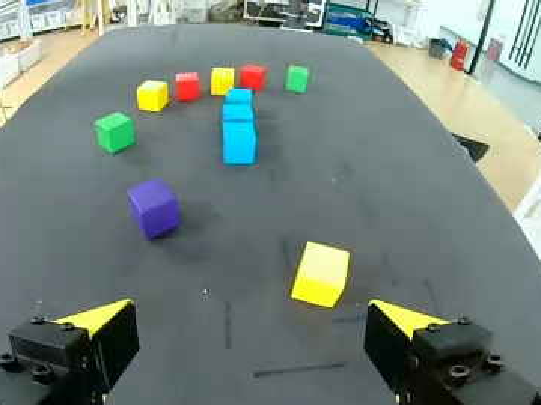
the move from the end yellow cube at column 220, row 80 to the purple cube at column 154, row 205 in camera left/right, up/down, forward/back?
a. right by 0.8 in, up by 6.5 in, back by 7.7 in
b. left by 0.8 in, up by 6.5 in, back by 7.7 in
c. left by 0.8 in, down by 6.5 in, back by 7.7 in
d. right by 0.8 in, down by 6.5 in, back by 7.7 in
c

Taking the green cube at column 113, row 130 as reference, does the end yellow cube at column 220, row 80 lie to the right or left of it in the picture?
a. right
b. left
a

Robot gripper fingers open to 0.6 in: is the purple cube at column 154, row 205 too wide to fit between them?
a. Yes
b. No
a

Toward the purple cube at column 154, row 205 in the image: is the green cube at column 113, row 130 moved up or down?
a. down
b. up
a

